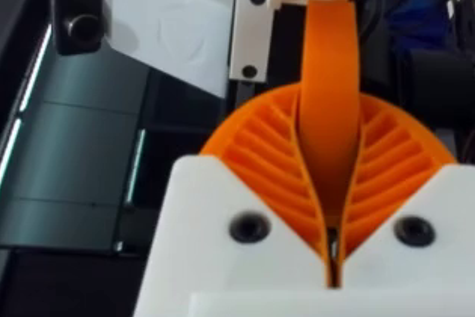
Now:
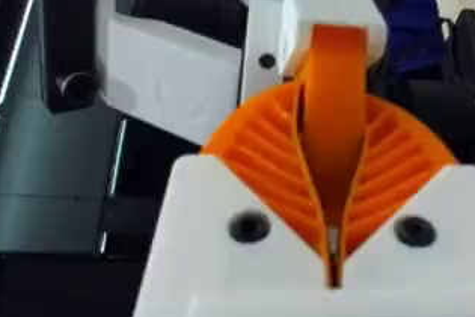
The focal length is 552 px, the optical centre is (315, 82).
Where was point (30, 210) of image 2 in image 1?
[47, 213]
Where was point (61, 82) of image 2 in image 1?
[68, 23]
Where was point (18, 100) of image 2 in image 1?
[41, 107]
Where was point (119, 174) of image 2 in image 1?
[136, 184]
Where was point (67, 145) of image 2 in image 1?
[85, 150]
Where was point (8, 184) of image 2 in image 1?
[27, 187]
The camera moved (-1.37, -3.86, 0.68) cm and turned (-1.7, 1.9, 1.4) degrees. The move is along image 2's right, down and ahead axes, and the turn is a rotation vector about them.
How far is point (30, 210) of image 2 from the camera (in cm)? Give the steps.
In image 1: (47, 213)
Lens distortion: small
With the camera's turn undone = (47, 213) rotated by (1.7, -1.9, -1.4) degrees = (29, 205)
Disparity in y = 205 - 210 = -5 px, too small to triangulate
Depth by eye ≈ 365.4 cm
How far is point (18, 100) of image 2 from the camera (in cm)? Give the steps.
In image 1: (41, 107)
Lens distortion: small
With the camera's turn undone = (41, 107) rotated by (1.7, -1.9, -1.4) degrees = (19, 98)
Disparity in y = 98 - 100 = -2 px, too small to triangulate
Depth by eye ≈ 396.7 cm
